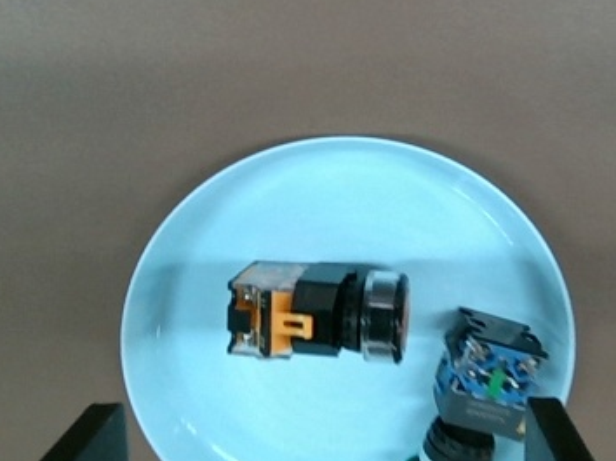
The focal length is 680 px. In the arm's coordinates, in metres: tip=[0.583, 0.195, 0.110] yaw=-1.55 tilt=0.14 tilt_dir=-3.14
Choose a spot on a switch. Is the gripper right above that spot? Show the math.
Switch: at (315, 312)
Where the gripper would land: (348, 244)
Offset right in the image ≈ -0.011 m
Offset up in the image ≈ -0.013 m
Image right, in the arm's axes = (cos(yaw), sin(yaw)) = (cos(-1.55), sin(-1.55)) = (0.021, -1.000)
Image up, in the arm's axes = (-sin(yaw), cos(yaw)) = (1.000, 0.021)
Move = offset right · image right + offset up · image up = -0.011 · (0.021, -1.000) + (-0.013) · (1.000, 0.021) = (-0.013, 0.011) m
Goal = tip + move = (0.583, 0.195) + (-0.013, 0.011) = (0.570, 0.206) m
Distance to move = √((-0.013)² + 0.011²) = 0.017 m
Lined up (within 0.02 m)? 0.017 < 0.02, so yes
